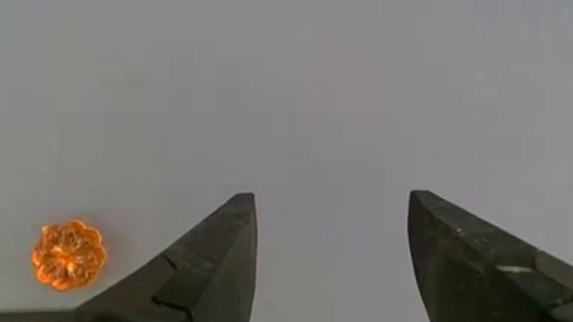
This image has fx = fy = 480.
check: width of the orange pumpkin < 57 mm?
Options: Yes | No
Yes

